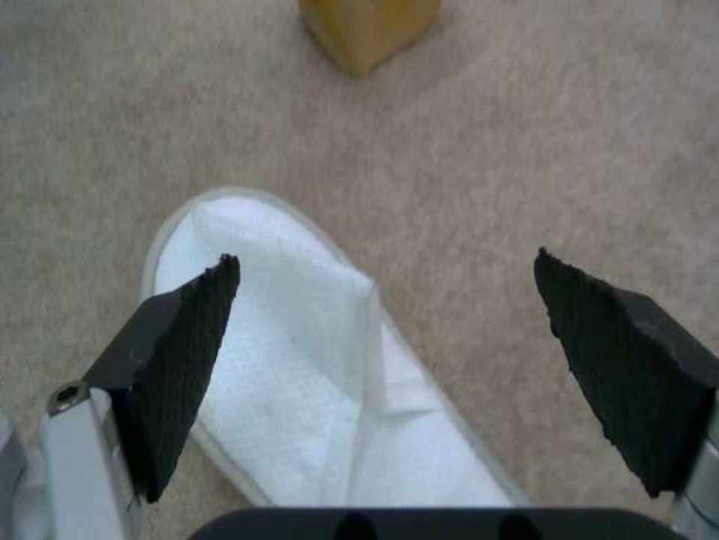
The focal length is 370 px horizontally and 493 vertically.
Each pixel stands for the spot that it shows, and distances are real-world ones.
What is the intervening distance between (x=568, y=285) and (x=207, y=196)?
0.756 ft

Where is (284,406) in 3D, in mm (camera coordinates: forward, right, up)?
(178, -36, -49)

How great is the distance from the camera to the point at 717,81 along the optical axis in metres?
0.386

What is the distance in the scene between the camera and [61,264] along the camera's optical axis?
22.6 cm

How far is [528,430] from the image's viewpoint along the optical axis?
210 millimetres

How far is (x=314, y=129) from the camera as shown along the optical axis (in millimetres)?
295

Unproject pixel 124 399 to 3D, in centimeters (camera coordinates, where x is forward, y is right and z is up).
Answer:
(7.0, -4.5, -1.8)

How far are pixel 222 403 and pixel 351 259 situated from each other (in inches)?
4.21

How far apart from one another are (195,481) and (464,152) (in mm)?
258

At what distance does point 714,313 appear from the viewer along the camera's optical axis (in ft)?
0.848

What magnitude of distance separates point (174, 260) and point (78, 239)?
8.6 centimetres

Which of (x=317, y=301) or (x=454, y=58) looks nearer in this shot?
(x=317, y=301)

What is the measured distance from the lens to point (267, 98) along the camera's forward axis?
305 mm

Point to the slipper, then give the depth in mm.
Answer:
[300, 361], 182 mm

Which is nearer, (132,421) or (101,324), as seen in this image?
(132,421)

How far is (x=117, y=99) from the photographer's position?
0.289 m

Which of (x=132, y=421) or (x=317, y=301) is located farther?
(x=317, y=301)

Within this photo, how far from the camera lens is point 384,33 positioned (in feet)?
1.032
